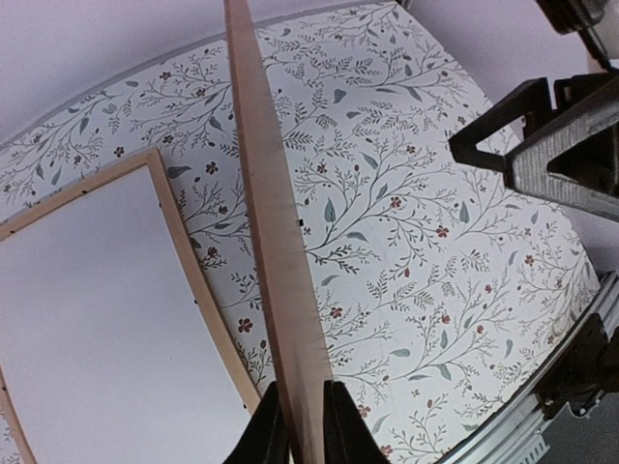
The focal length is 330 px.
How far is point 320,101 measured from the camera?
459 millimetres

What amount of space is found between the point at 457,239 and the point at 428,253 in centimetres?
5.3

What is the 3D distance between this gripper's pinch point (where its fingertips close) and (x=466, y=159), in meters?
0.149

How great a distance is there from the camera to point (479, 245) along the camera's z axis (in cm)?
41.8

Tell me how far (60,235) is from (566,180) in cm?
50.1

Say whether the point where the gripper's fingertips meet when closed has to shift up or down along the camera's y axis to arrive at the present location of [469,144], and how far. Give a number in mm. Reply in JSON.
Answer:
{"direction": "up", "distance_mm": 99}

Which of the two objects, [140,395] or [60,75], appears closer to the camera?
[140,395]

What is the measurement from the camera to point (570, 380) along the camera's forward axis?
34.7 centimetres

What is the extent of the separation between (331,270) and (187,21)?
0.445 m

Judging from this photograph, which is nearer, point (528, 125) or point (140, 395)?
point (528, 125)

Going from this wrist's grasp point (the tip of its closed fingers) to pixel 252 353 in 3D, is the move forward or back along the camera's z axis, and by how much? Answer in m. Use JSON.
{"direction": "forward", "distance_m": 0.252}

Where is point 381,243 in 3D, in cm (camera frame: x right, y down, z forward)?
(9.3, 1.9, 40.2)

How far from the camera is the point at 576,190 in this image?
0.317ft

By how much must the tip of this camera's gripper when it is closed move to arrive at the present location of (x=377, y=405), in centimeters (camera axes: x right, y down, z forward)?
(8.3, 15.6, 24.7)

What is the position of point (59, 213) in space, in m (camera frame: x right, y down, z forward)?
(-0.339, -0.020, 0.366)

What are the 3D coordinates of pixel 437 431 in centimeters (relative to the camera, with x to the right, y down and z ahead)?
(16.4, 25.4, 33.5)

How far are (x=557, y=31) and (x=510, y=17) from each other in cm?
45.8

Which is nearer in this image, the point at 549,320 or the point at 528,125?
the point at 528,125

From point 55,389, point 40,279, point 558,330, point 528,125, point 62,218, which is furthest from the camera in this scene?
point 558,330

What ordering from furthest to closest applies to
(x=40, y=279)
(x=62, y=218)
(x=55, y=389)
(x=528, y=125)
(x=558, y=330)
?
(x=558, y=330) > (x=62, y=218) > (x=40, y=279) > (x=55, y=389) > (x=528, y=125)

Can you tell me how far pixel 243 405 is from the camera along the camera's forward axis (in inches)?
12.81

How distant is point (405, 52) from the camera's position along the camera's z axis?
519mm

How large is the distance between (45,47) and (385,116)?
52.3 centimetres

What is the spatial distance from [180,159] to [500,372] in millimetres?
518

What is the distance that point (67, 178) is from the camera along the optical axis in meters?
0.382

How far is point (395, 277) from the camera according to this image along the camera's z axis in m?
0.391

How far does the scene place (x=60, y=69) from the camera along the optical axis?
37.0 cm
